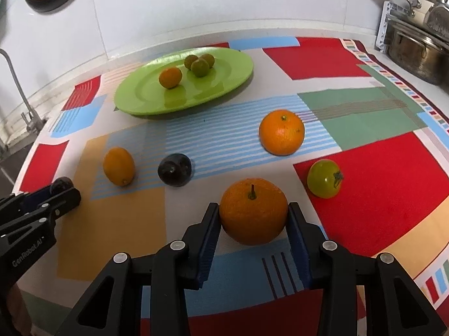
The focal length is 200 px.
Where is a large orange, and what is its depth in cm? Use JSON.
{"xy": [253, 212], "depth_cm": 10.0}
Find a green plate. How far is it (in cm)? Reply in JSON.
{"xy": [224, 84], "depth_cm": 24.7}
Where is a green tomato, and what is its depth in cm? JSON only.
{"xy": [325, 178], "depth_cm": 13.7}
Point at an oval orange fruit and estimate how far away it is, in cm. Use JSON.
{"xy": [118, 166], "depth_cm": 14.3}
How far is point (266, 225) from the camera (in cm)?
10.1
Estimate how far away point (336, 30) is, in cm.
41.3
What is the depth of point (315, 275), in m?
0.062
